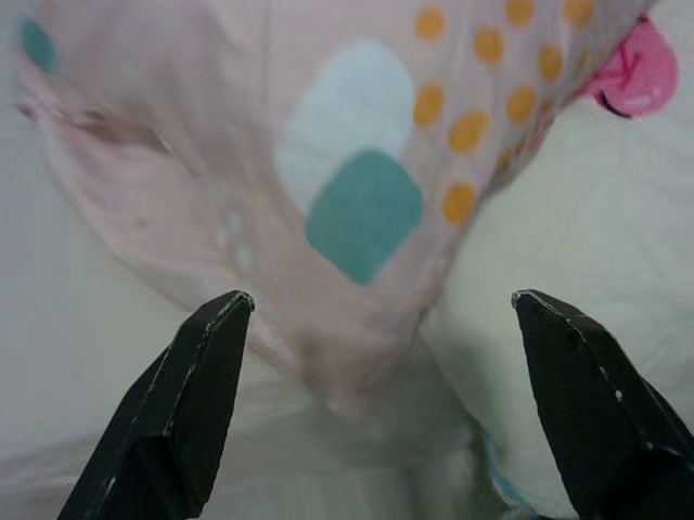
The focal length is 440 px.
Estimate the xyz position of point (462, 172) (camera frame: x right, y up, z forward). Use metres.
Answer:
(0.045, 0.038, 0.181)

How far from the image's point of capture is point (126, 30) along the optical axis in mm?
241

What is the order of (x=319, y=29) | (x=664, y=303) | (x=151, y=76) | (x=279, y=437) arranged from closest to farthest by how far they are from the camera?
(x=319, y=29) → (x=664, y=303) → (x=151, y=76) → (x=279, y=437)

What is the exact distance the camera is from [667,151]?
22.6 cm

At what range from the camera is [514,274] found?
22.7 cm

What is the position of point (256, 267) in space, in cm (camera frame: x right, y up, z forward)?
(-4.6, -0.1, 21.4)

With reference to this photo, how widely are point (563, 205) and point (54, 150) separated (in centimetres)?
37.9

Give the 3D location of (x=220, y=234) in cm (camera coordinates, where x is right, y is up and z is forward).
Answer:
(-7.3, 1.8, 24.8)

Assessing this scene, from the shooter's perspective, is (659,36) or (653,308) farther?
(659,36)

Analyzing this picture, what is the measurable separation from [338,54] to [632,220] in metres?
0.164

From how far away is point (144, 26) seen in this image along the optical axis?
22.8cm

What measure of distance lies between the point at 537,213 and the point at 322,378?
5.43 inches

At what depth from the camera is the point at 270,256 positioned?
20.5cm

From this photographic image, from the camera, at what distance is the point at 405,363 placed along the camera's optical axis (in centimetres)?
26.1

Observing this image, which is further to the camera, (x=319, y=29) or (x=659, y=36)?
(x=659, y=36)

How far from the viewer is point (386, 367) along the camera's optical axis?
0.214 metres

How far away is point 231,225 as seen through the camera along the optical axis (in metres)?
0.234

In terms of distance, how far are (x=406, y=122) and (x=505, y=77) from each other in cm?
4.6

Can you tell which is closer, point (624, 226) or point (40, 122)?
point (624, 226)

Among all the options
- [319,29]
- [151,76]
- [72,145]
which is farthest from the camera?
[72,145]

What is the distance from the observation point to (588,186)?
227 millimetres

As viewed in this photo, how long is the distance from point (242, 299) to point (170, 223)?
0.220 meters

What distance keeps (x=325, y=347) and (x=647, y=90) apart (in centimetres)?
21.8
